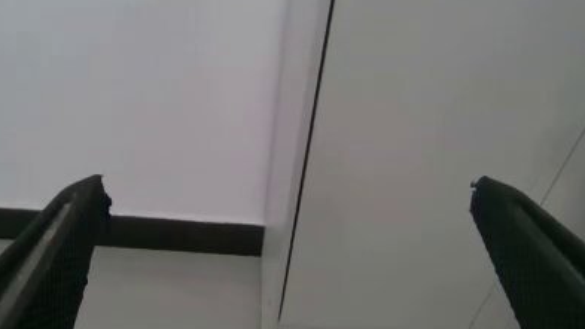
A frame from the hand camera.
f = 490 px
Is point (119, 258) located more distant from the camera compared to point (350, 232)? Write 1 for yes and 0 for no. Answer: 1
Please tell me the depth of point (146, 288) as seen from the camera. Answer: 62.4 cm
What distance separates point (283, 224) from the camera? Answer: 41.9 cm
Quick one: depth of point (335, 171)? Answer: 38.2 cm
If I drew a straight line from point (119, 258) to point (151, 163), how long would it be? Answer: 15.1 cm
If I'm looking through this camera, how far away is point (227, 70)? Answer: 56.7 cm
How far would I have to move to get from point (146, 288) to point (335, 171) in a straight line? Answer: 37.0 cm
If I'm looking through this camera, how far away is point (151, 163)? Answer: 61.9 cm
